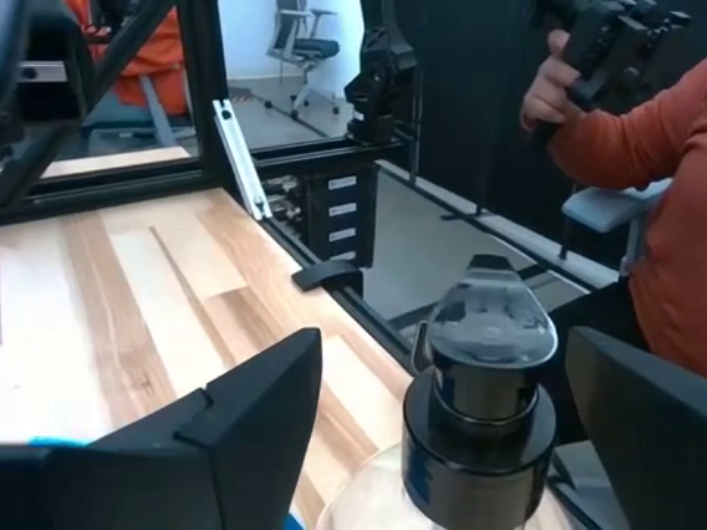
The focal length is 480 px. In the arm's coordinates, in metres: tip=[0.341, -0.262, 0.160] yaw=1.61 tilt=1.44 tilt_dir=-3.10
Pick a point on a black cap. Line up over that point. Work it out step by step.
Black cap: at (482, 374)
Spot straight below the gripper: (447, 352)
Error right in the picture ≈ 0.002 m
Error up in the picture ≈ -0.029 m
Picture right, in the arm's axes = (cos(yaw), sin(yaw)) = (cos(1.61), sin(1.61)) = (-0.039, 0.999)
Picture up, in the arm's axes = (-sin(yaw), cos(yaw)) = (-0.999, -0.039)
Move = error right * picture right + error up * picture up = 0.002 * (-0.039, 0.999) + (-0.029) * (-0.999, -0.039) = (0.029, 0.003) m
Target = tip + move = (0.341, -0.262) + (0.029, 0.003) = (0.370, -0.259) m
Distance to move = sqrt(0.029^2 + 0.003^2) = 0.029 m
Lined up before moving (within 0.02 m)? 0.029 >= 0.02, so no
